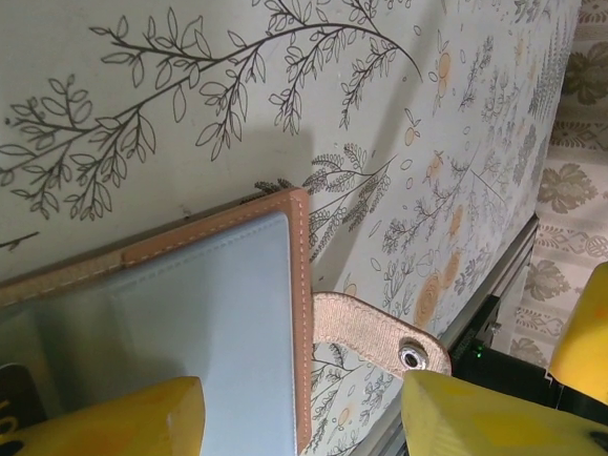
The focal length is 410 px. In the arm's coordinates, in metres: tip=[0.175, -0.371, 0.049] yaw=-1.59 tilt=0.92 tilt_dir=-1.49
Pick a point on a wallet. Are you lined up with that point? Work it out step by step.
Wallet: at (208, 295)
Going straight down, the gripper lands at: (234, 357)
Offset right in the image ≈ -0.006 m
Offset up in the image ≈ 0.021 m
Image right, in the arm's axes = (cos(yaw), sin(yaw)) = (cos(-1.59), sin(-1.59)) = (-0.019, -1.000)
Image up, in the arm's axes = (-sin(yaw), cos(yaw)) = (1.000, -0.019)
Move = offset right * image right + offset up * image up = -0.006 * (-0.019, -1.000) + 0.021 * (1.000, -0.019) = (0.021, 0.006) m
Goal = tip + move = (0.175, -0.371) + (0.021, 0.006) = (0.196, -0.365) m
Distance to move = sqrt(0.021^2 + 0.006^2) = 0.022 m
Lined up (within 0.02 m)? 0.022 >= 0.02, so no
